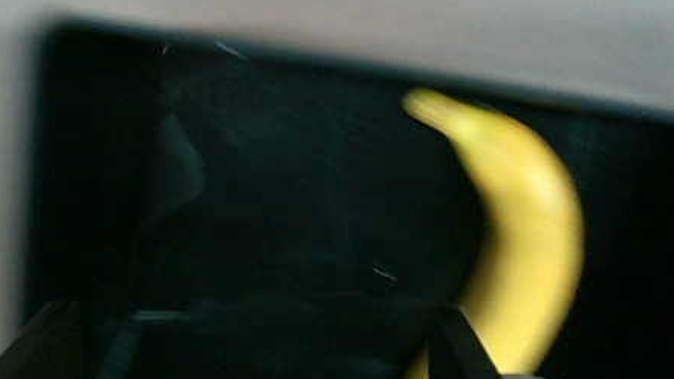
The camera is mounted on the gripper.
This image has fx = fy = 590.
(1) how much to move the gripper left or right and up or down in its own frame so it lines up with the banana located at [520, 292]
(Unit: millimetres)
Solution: 121 millimetres to the right / 36 millimetres down
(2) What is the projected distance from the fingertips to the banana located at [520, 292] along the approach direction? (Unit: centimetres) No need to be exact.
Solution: 12 centimetres
